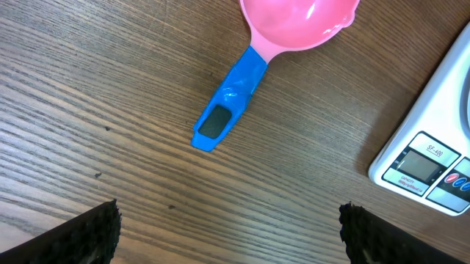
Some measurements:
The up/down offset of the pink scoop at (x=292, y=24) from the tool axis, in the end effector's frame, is 3 inches up.
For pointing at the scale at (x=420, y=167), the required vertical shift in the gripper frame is down.
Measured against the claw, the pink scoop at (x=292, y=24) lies right.
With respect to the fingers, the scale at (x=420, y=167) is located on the right.
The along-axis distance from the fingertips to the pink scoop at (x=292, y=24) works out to 4 inches.
